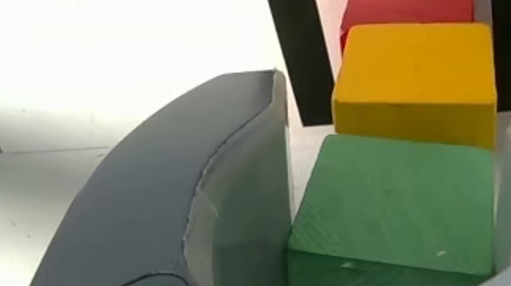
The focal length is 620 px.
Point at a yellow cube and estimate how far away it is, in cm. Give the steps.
Location: (412, 81)
Endpoints: (336, 86), (494, 86)
Apparent size = 494 − 336 = 158 px
Actual size ≈ 3.9 cm
Depth = focal length × actual size ÷ apparent size = 620 × 3.9 ÷ 158 = 15.3 cm
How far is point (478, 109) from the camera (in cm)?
14.9
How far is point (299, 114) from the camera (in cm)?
26.1
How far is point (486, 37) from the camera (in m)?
0.170
